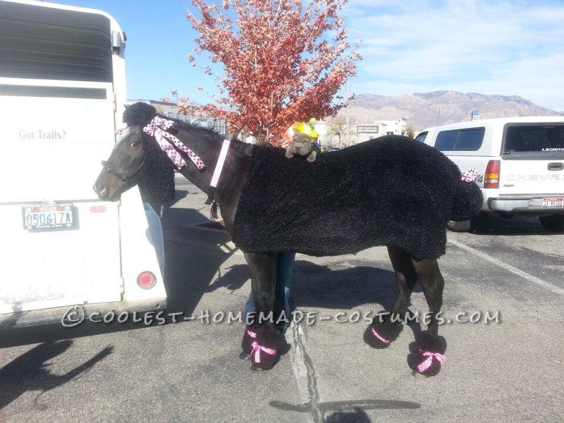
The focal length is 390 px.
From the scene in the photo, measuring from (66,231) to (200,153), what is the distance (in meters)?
1.39

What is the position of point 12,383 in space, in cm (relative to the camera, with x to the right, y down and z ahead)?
(-199, 128, 291)

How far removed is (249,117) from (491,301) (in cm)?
531

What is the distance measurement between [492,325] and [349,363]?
1699 mm

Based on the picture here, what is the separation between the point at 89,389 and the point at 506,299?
14.4 feet

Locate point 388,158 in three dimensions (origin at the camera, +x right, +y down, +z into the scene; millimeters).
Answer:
(754, -378, 2799)

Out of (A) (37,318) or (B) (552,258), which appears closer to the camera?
(A) (37,318)

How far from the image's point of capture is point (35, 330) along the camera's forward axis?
3812 mm

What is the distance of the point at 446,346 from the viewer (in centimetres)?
310

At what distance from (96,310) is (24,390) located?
29.4 inches

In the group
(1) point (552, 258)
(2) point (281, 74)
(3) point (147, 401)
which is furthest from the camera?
(2) point (281, 74)

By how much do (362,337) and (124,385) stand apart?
2.06m

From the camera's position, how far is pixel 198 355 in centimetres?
335

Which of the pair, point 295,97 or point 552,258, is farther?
point 295,97

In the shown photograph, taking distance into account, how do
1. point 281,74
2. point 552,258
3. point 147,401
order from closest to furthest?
point 147,401
point 552,258
point 281,74

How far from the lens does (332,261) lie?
6.11 m

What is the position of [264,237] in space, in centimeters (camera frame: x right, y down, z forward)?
(-13, 18, 278)

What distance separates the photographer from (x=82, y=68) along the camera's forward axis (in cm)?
444

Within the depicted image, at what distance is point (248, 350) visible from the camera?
128 inches

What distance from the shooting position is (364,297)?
4613mm

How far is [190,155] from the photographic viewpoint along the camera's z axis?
2.85m

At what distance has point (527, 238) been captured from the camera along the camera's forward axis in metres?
7.63

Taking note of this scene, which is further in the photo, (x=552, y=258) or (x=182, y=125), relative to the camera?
(x=552, y=258)
